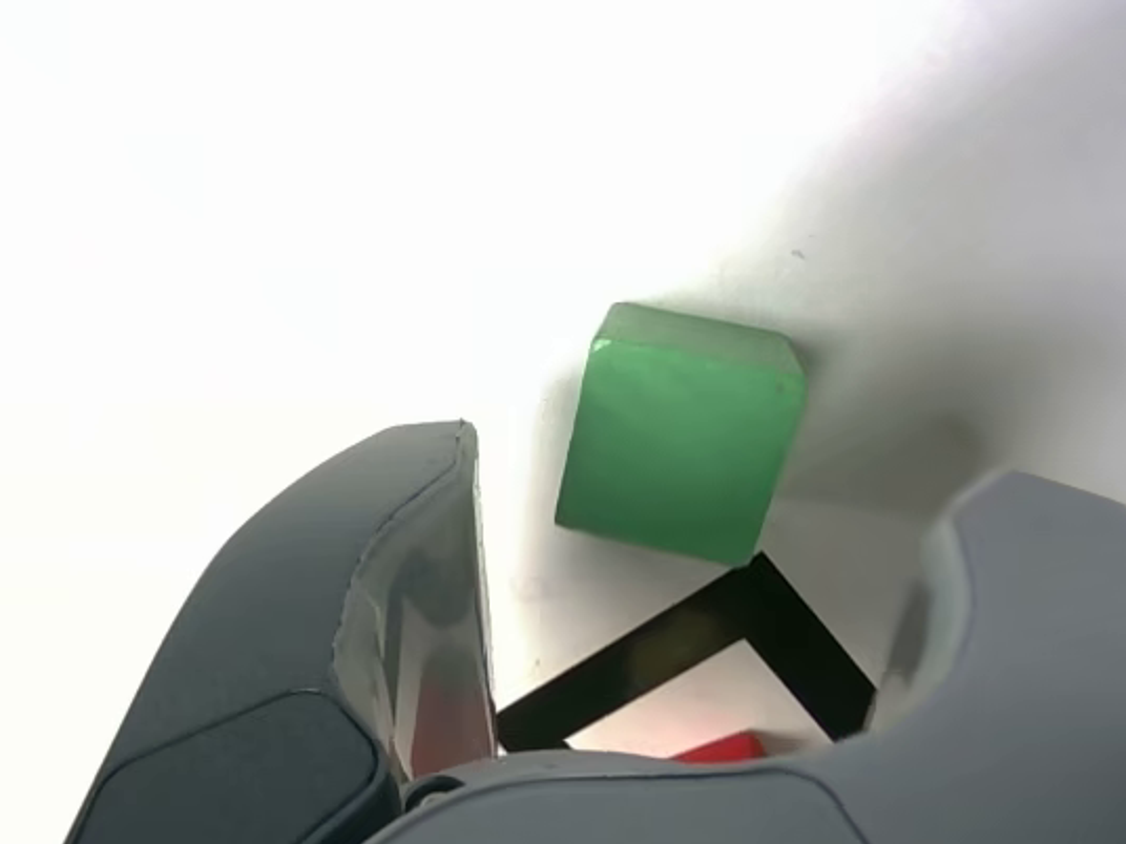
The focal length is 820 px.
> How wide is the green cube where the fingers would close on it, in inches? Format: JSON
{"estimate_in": 1.5}
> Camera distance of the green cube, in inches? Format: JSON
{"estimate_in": 6.0}
